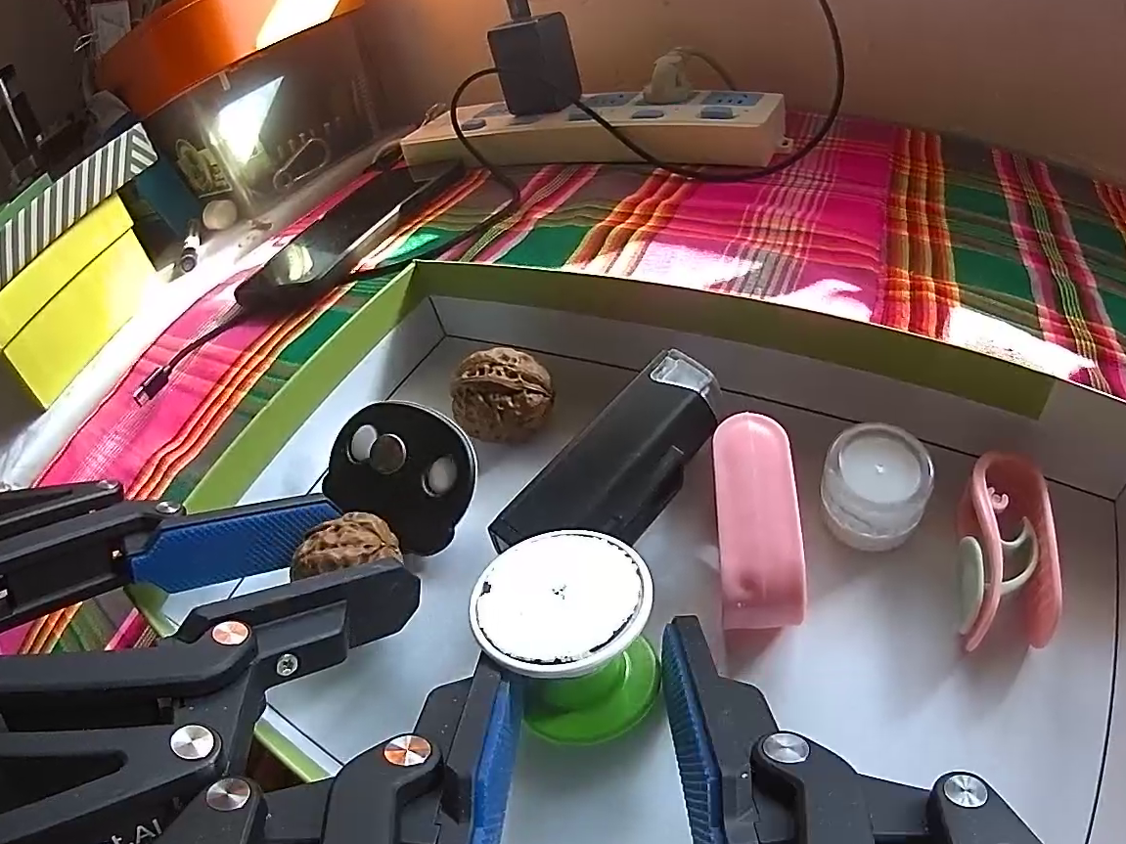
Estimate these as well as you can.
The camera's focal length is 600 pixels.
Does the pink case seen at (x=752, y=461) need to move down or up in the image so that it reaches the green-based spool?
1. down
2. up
1. down
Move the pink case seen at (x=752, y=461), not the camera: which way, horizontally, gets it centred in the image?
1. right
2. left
2. left
